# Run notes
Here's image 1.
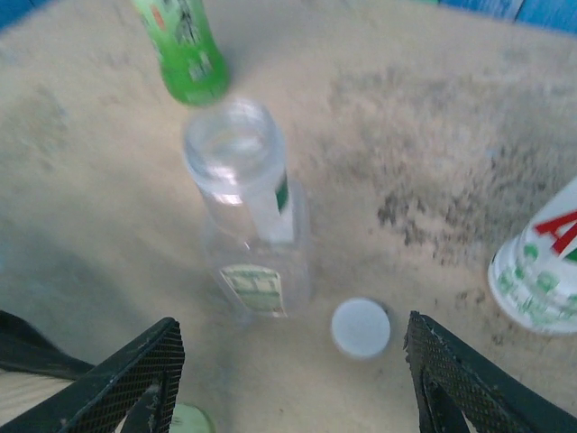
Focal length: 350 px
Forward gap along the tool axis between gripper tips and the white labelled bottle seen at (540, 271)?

Around 3.5 in to go.

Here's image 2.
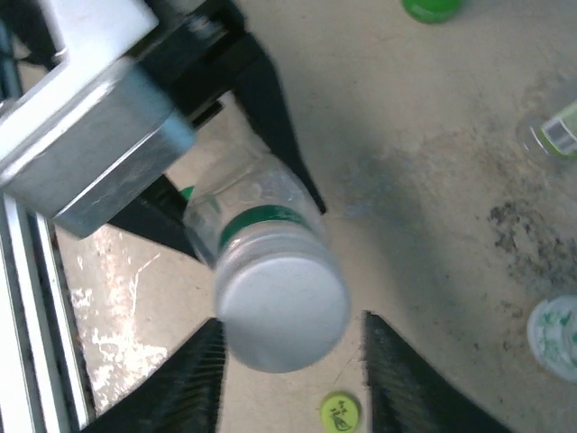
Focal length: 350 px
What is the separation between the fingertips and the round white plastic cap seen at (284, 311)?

Something like 0.3 in.

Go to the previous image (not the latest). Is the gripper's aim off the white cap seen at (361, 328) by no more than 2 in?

Nope

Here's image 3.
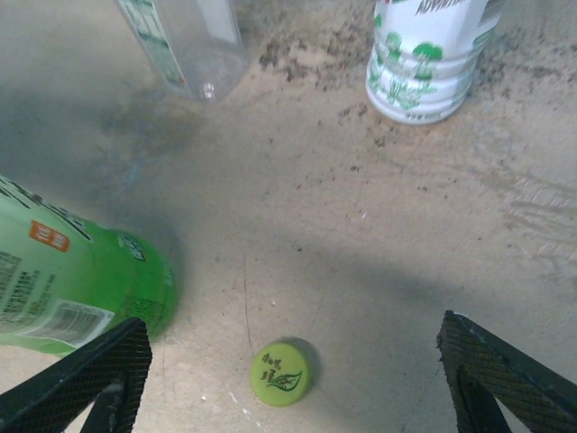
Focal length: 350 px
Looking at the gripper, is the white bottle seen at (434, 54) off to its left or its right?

Right.

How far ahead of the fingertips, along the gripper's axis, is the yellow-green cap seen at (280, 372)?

Approx. 1.9 in.

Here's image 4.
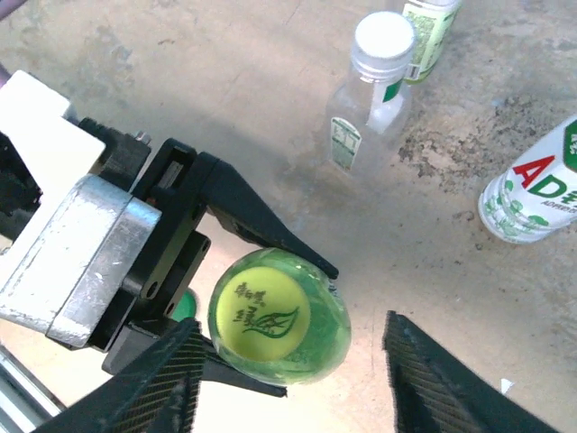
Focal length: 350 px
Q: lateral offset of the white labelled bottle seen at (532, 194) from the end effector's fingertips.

Just about 7.0 in right.

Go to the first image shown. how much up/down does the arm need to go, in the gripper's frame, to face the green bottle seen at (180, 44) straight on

Estimate: 2.4 in up.

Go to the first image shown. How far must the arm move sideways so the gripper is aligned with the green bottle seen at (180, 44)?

4.1 in left.

